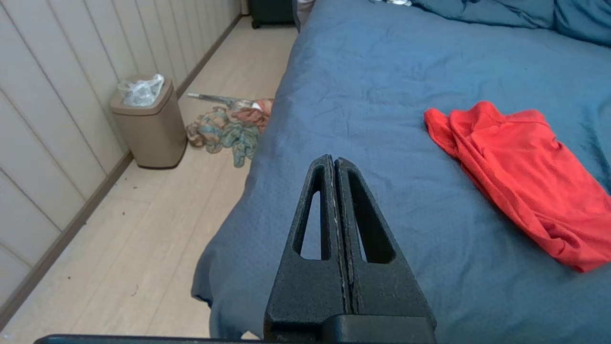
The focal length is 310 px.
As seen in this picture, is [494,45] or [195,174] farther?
[195,174]

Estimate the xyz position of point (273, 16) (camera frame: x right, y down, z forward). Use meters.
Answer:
(-0.205, -1.037, 2.016)

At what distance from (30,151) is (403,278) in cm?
105.7

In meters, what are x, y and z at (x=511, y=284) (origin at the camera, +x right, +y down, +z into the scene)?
(0.252, 0.131, 0.376)

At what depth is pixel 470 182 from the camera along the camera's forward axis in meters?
0.459

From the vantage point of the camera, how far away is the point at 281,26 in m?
2.093

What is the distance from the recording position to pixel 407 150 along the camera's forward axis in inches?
19.81

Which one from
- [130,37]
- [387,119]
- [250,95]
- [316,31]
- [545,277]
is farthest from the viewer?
[250,95]

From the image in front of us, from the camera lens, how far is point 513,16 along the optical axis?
940 millimetres

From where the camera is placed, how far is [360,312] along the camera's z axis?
0.069 meters

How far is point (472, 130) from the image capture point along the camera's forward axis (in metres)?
0.514

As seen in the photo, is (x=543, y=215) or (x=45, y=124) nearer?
(x=543, y=215)

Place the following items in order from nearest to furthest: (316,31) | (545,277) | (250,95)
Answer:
(545,277), (316,31), (250,95)

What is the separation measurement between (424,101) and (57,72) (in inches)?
37.34

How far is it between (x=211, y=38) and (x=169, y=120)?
856 mm

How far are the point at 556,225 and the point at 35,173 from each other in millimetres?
1143

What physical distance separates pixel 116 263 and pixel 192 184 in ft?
1.176

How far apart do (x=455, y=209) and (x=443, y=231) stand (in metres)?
0.042

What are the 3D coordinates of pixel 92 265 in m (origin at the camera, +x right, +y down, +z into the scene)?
(-0.646, 0.273, 0.945)

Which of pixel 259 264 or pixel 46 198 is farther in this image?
pixel 46 198

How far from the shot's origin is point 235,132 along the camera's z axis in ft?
4.315

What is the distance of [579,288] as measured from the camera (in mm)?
376

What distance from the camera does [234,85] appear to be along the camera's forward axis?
5.279 feet
